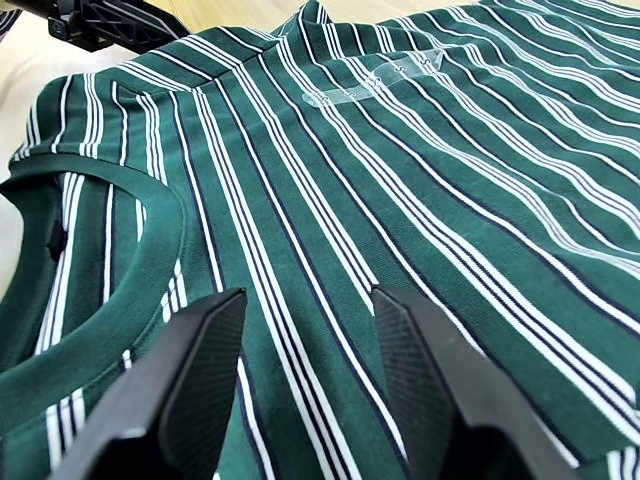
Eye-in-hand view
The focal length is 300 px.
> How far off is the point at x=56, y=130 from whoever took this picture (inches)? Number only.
8.5
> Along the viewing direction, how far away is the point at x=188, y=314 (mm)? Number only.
76
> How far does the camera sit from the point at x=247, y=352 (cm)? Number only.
12.3
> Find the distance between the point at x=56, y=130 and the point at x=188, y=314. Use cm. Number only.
23.4
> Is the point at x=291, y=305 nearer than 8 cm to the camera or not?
no
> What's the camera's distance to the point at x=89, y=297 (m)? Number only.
0.142
